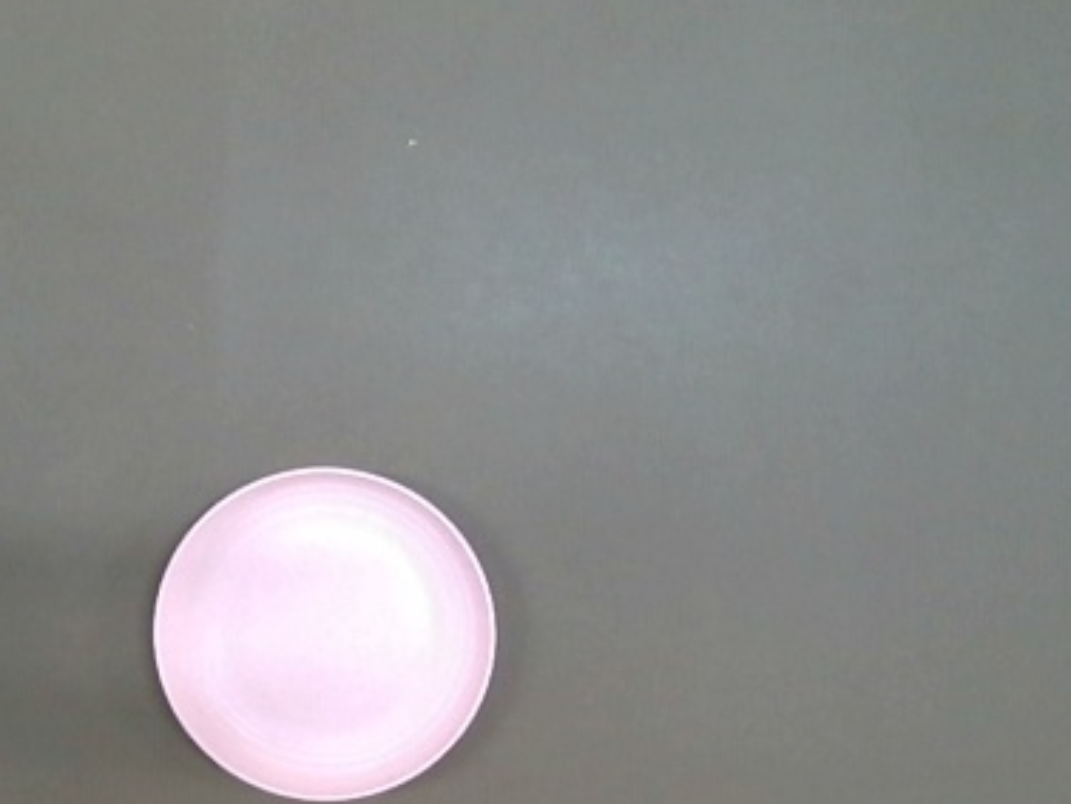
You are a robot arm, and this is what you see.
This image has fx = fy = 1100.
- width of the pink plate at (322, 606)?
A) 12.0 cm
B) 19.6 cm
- B)
